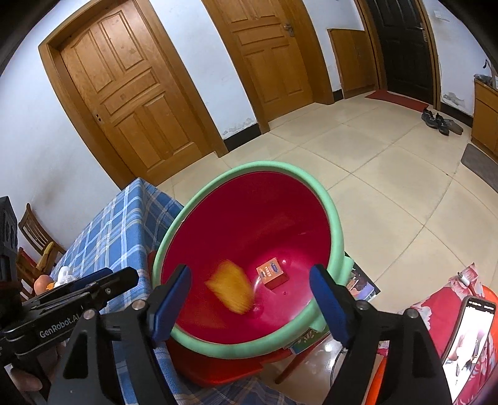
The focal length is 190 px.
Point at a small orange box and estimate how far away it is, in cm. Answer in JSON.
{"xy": [272, 274], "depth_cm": 38.1}
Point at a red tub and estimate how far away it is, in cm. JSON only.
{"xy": [249, 224], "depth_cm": 35.1}
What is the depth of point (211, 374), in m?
0.171
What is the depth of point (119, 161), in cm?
138.7
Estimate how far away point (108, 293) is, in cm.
11.1
